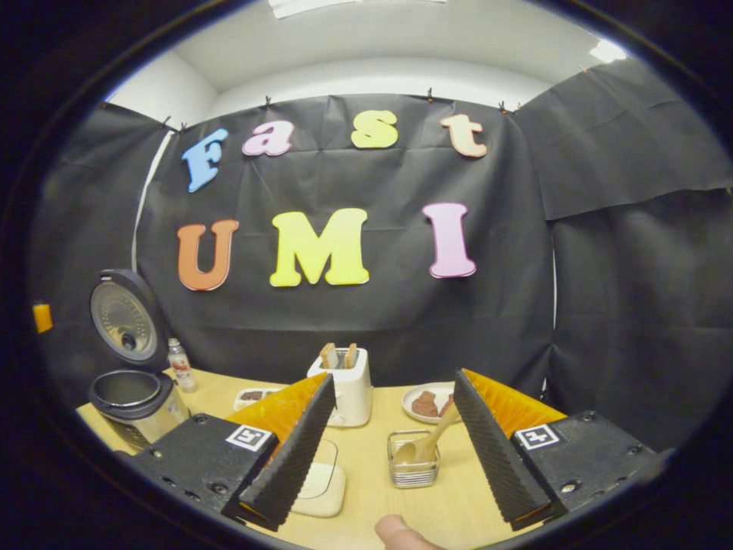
Query: Is the point at <324, 315> less than 30 cm out from the lens? Reply YES or NO.
Result: NO
Query: ok so the point at <588, 241> and the point at <253, 119>, which one is further away from the camera in this shot
Result: I think the point at <253, 119>.
Query: Report the depth value at the point at <469, 348>.
Result: I'd estimate 78.9 cm.
Query: In the actual world, the point at <557, 317> is how far from the point at <424, 156>?
Result: I'd say 92.7 cm.
Query: What distance is the point at <495, 379> from the camera at?
Result: I'd estimate 77.5 cm.
Query: Looking at this photo, what's the depth of the point at <557, 317>?
Result: That's 76.4 cm.
Query: Any idea how far the point at <469, 348> is from the point at <324, 315>?
Result: Somewhere around 53.2 cm.
